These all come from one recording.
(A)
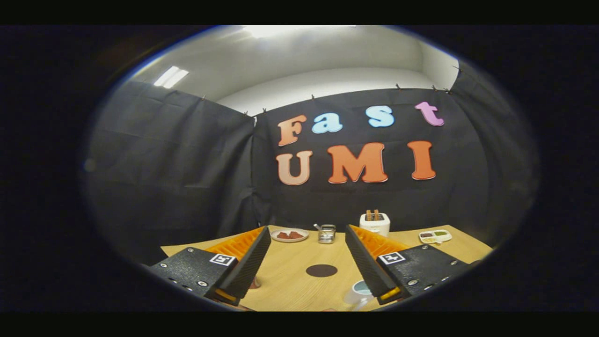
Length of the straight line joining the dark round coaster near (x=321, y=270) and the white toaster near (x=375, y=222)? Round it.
~31 cm.
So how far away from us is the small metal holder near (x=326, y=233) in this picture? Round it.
~74 cm.
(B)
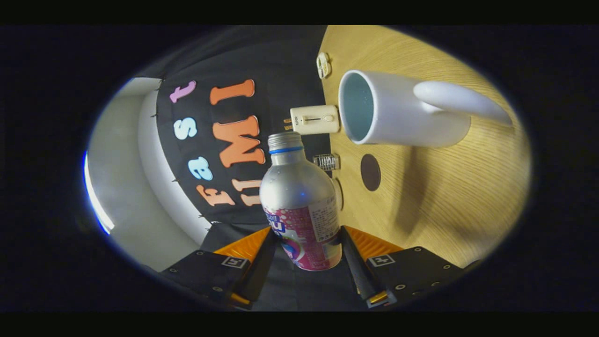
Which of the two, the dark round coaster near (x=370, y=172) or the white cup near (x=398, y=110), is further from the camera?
The dark round coaster.
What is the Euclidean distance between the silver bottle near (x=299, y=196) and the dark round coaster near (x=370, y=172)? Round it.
~30 cm.
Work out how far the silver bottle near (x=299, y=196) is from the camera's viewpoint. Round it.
~11 cm.
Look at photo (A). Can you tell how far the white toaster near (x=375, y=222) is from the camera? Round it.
~57 cm.
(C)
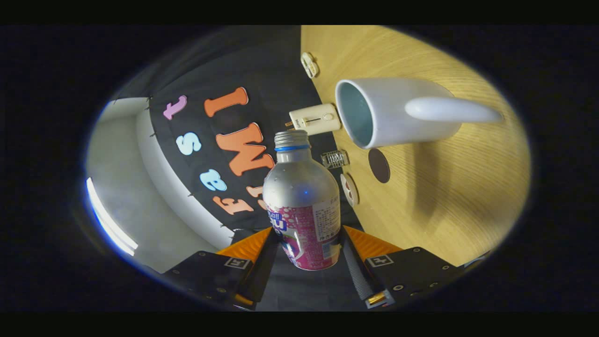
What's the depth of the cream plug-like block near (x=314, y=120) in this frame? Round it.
~47 cm.
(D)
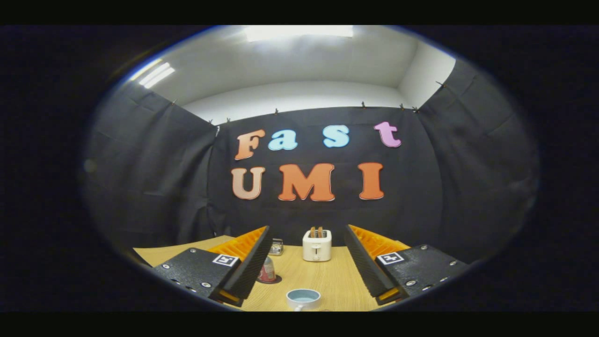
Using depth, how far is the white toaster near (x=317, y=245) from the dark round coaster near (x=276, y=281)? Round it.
~26 cm.
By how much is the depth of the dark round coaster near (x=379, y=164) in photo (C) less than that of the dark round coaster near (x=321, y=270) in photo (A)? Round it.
11 cm.
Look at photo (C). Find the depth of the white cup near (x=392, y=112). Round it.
~9 cm.
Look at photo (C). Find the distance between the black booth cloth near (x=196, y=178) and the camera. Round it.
~101 cm.
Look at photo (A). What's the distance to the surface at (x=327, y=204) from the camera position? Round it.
~106 cm.
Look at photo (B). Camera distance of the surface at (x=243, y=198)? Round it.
~118 cm.
